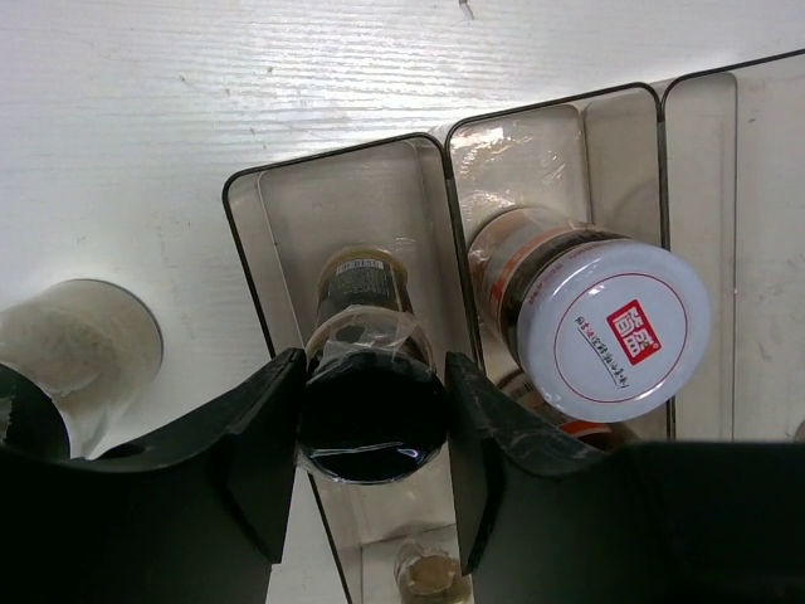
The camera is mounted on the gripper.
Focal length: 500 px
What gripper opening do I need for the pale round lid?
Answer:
2.4 in
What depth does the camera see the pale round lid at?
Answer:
6.1 in
